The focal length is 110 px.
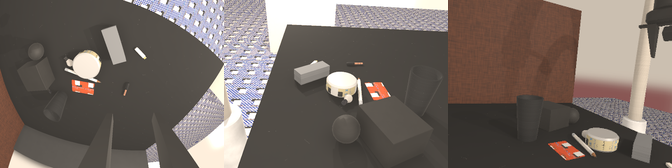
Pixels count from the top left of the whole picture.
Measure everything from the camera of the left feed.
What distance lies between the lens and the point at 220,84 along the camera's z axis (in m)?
1.000

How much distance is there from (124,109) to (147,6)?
3.000 ft

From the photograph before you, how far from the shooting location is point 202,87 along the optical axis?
36.4 centimetres

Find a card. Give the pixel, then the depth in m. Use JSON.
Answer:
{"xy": [82, 87], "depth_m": 0.382}

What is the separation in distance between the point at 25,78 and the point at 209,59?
70.4cm

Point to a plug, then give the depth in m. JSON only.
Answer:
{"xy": [140, 53], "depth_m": 0.295}

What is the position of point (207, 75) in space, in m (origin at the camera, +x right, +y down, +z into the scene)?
(0.415, -0.038, 0.328)

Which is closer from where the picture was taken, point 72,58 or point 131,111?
point 72,58

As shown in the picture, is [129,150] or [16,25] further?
[129,150]

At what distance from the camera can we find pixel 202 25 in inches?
29.20

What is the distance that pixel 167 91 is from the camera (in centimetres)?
38.3

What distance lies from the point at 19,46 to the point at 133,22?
0.426m

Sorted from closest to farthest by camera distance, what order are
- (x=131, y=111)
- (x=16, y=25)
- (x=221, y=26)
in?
(x=16, y=25) < (x=131, y=111) < (x=221, y=26)

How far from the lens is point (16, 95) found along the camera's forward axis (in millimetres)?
440

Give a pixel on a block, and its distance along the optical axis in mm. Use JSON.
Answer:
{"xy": [114, 44], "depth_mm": 258}

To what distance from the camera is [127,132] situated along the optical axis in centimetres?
56.6

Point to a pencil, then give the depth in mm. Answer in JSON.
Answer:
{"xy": [73, 72], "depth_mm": 337}

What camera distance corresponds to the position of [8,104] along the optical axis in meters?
0.443

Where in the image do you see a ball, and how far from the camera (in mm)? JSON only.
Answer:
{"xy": [35, 51], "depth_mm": 251}

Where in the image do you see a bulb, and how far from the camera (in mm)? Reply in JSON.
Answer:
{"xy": [68, 61], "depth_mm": 305}

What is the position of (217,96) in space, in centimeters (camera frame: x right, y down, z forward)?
(161.7, 18.8, 101.5)

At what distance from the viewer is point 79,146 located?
2.256ft

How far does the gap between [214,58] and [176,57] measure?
0.209 meters
